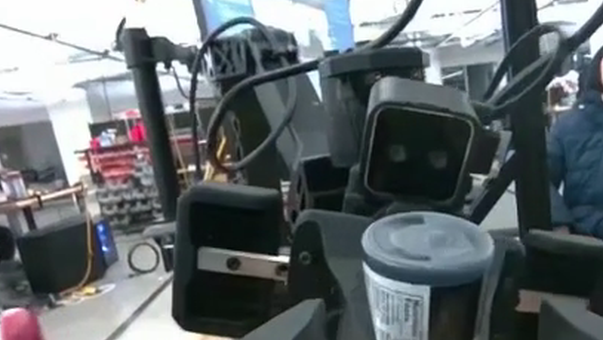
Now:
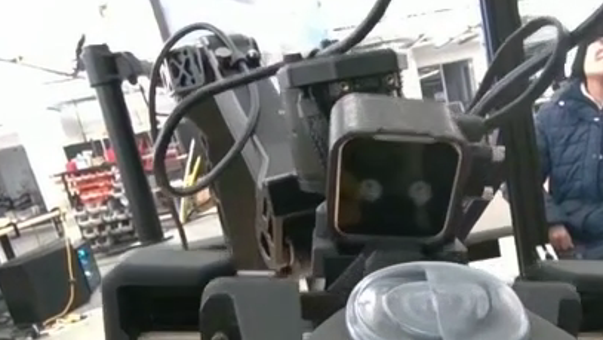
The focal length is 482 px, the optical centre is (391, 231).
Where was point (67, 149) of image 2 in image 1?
[92, 126]
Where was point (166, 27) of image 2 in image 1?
[204, 15]
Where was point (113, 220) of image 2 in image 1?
[132, 199]
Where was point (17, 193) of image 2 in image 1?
[42, 166]
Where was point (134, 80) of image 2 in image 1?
[168, 64]
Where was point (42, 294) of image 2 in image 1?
[60, 266]
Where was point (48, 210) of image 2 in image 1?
[70, 184]
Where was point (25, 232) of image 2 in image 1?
[48, 205]
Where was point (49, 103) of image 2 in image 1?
[77, 80]
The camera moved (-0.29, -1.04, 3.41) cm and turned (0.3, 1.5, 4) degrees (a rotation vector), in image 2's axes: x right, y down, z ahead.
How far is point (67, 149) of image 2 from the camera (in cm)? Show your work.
Same point in image 1: (92, 126)
Lens distortion: small
Corrected for the turn = (92, 126) rotated by (-0.3, -1.5, -4) degrees = (68, 149)
Shift in x = 68 - 67 = 1 px, too small to triangulate
Depth by eye: about 426.5 cm
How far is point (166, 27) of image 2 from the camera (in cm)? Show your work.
Same point in image 1: (204, 15)
Lens distortion: small
Corrected for the turn = (204, 15) rotated by (-0.3, -1.5, -4) degrees = (175, 30)
Shift in x = 175 - 166 = 9 px, too small to triangulate
Depth by eye: about 79.6 cm
